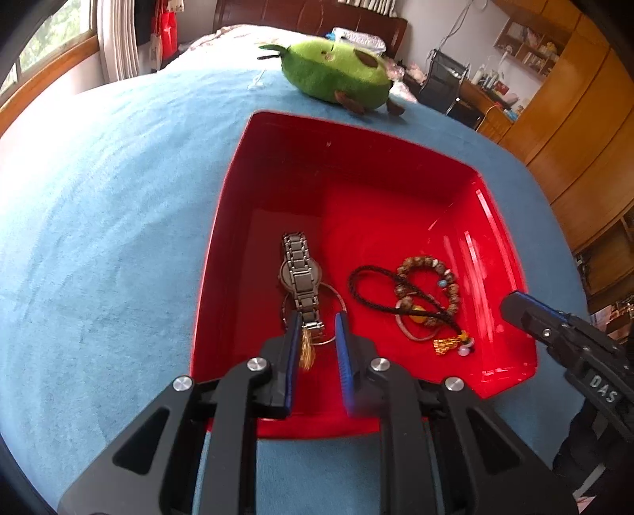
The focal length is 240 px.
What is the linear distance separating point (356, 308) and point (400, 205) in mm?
137

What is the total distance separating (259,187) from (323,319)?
136 mm

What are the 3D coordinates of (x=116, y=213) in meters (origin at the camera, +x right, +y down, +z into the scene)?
(-0.196, -0.046, 0.174)

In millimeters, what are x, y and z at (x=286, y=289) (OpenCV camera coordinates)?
(-23, 21, 179)

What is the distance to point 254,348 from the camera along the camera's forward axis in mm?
158

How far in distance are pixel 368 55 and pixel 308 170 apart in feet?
0.866

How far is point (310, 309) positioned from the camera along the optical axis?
17.2cm

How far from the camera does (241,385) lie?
66mm

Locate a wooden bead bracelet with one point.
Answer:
[429, 285]

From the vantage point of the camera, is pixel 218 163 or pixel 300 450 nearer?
pixel 300 450

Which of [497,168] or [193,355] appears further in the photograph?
[497,168]

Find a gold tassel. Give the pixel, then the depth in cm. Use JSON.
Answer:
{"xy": [449, 344], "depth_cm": 19.0}

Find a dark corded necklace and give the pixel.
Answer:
(368,285)

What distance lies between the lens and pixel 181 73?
33.0 cm

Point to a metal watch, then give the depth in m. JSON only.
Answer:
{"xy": [299, 273], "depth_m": 0.178}

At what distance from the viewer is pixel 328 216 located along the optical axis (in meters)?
0.227

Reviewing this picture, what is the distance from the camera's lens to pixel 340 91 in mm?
304

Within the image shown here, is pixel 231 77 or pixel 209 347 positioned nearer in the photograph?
pixel 209 347

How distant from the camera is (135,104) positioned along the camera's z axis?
0.855ft

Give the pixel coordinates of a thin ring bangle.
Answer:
(335, 300)

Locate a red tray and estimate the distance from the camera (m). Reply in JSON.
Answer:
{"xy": [222, 221], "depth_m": 0.137}

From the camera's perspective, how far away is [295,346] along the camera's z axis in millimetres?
93

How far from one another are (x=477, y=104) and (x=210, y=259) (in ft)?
8.445
